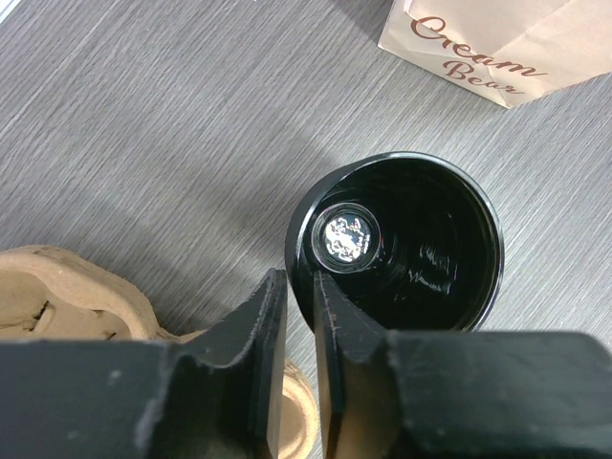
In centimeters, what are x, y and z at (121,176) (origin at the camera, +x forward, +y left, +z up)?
(25.5, 12.6, 3.8)

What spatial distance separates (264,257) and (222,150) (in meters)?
0.081

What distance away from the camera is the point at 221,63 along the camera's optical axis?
0.256 m

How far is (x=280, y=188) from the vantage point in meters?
0.269

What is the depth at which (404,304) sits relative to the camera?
7.77 inches

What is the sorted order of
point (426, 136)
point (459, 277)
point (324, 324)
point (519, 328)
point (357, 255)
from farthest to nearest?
point (519, 328)
point (426, 136)
point (357, 255)
point (459, 277)
point (324, 324)

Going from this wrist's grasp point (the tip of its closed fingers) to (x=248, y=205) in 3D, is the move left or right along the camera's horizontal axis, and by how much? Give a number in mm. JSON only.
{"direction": "left", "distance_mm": 38}

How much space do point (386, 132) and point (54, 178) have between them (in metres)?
0.232

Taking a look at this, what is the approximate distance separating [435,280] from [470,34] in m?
0.138

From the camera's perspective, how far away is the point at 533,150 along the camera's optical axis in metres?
0.290

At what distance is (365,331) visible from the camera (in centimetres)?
8.4

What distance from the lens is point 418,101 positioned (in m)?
0.275

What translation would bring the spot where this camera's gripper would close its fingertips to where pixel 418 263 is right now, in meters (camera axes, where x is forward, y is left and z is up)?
(0.055, -0.064, 0.001)

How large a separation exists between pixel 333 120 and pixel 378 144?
37mm

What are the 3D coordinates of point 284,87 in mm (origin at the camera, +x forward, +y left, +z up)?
(262, 16, 101)

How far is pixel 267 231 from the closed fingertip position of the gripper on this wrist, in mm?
125

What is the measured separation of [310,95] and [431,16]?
9.1 cm

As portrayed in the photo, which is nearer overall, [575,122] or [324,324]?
[324,324]

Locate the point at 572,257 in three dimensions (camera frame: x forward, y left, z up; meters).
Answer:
(0.303, -0.217, -0.021)

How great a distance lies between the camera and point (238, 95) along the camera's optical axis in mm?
259

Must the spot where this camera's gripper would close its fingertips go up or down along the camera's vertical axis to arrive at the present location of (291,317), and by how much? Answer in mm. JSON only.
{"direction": "down", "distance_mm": 46}

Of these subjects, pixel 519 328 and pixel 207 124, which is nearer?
pixel 207 124

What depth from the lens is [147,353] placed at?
0.109 feet

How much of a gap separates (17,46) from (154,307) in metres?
0.192

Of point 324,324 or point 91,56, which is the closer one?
point 324,324

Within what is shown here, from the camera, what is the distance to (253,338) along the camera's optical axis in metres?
0.080

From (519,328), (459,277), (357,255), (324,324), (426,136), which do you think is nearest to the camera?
(324,324)
